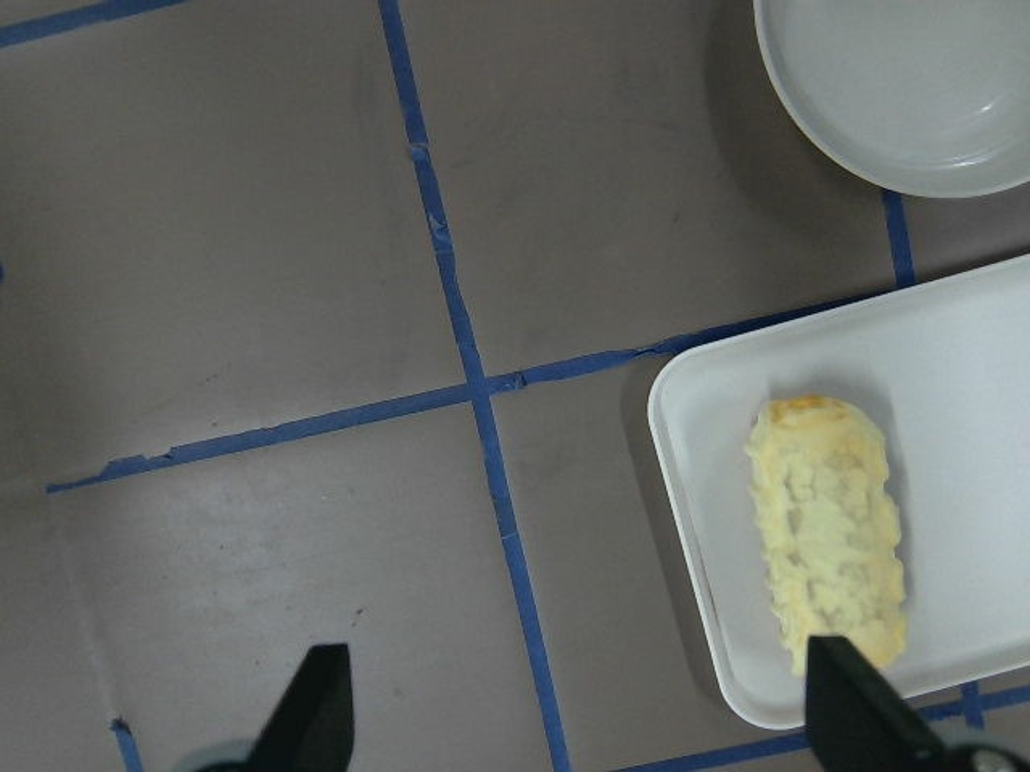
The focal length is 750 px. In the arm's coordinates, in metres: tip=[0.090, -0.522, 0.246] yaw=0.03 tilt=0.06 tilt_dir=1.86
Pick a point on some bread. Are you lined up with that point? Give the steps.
Bread: at (824, 507)
Going straight down, the gripper lands at: (549, 466)
Gap right in the picture ≈ 0.136 m
Gap up in the picture ≈ -0.016 m
Picture right, in the arm's axes = (cos(yaw), sin(yaw)) = (cos(0.03), sin(0.03)) = (1.000, 0.030)
Picture up, in the arm's axes = (-sin(yaw), cos(yaw)) = (-0.030, 1.000)
Move = gap right × picture right + gap up × picture up = 0.136 × (1.000, 0.030) + (-0.016) × (-0.030, 1.000) = (0.136, -0.012) m
New position = tip + move = (0.090, -0.522) + (0.136, -0.012) = (0.226, -0.534) m
Distance to move = √(0.136² + (-0.012)²) = 0.137 m
Lined up (within 0.02 m)? 0.137 ≥ 0.02, so no
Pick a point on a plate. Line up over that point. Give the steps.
Plate: at (931, 357)
Going straight down, the gripper lands at: (549, 466)
Gap right in the picture ≈ 0.207 m
Gap up in the picture ≈ 0.056 m
Picture right, in the arm's axes = (cos(yaw), sin(yaw)) = (cos(0.03), sin(0.03)) = (1.000, 0.030)
Picture up, in the arm's axes = (-sin(yaw), cos(yaw)) = (-0.030, 1.000)
Move = gap right × picture right + gap up × picture up = 0.207 × (1.000, 0.030) + 0.056 × (-0.030, 1.000) = (0.205, 0.062) m
New position = tip + move = (0.090, -0.522) + (0.205, 0.062) = (0.295, -0.460) m
Distance to move = √(0.205² + 0.062²) = 0.214 m
Lined up to begin with (within 0.02 m)? 0.214 ≥ 0.02, so no
